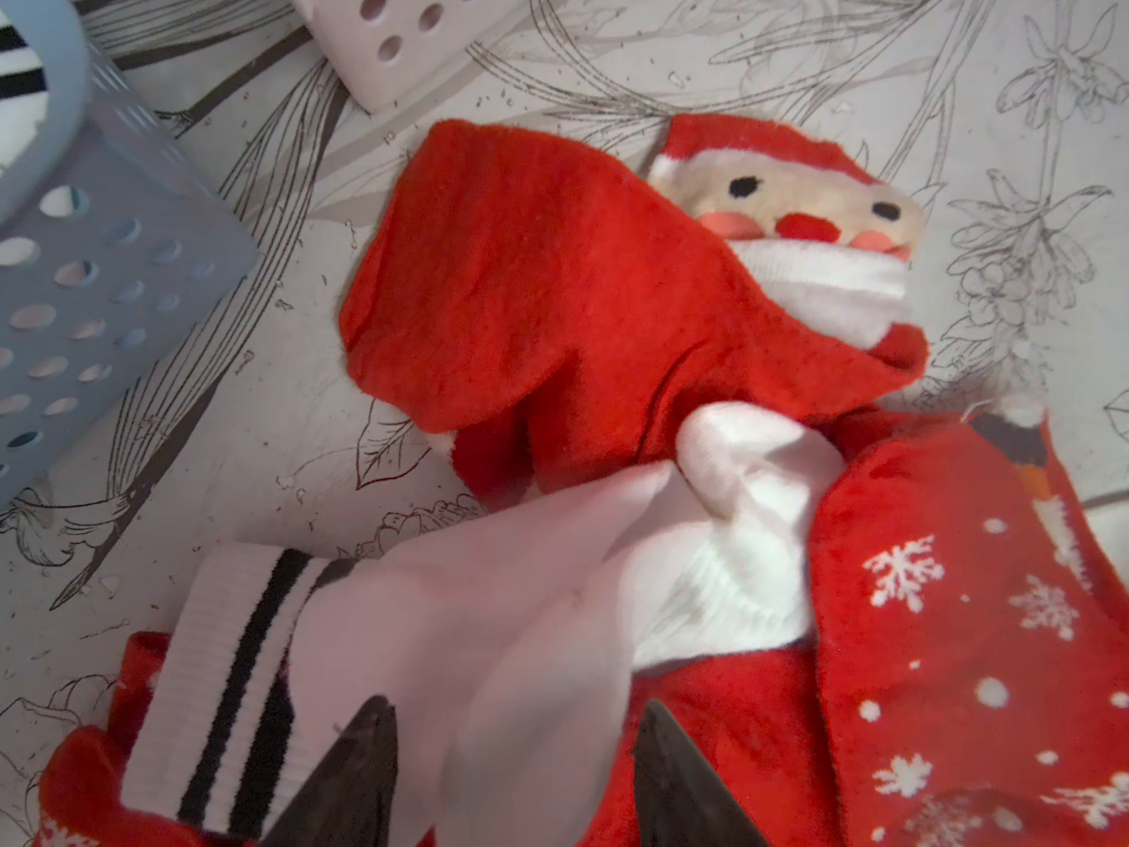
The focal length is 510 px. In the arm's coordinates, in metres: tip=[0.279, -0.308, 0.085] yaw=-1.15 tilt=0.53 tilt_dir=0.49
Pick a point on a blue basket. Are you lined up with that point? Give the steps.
Blue basket: at (52, 292)
Where the gripper would land: (517, 727)
Offset right in the picture ≈ -0.111 m
Offset up in the picture ≈ 0.086 m
Picture right, in the arm's axes = (cos(yaw), sin(yaw)) = (cos(-1.15), sin(-1.15)) = (0.408, -0.913)
Picture up, in the arm's axes = (-sin(yaw), cos(yaw)) = (0.913, 0.408)
Move = offset right × picture right + offset up × picture up = -0.111 × (0.408, -0.913) + 0.086 × (0.913, 0.408) = (0.033, 0.136) m
Goal = tip + move = (0.279, -0.308) + (0.033, 0.136) = (0.312, -0.172) m
Length of the move = √(0.033² + 0.136²) = 0.140 m
Lined up (within 0.02 m)? 0.140 ≥ 0.02, so no
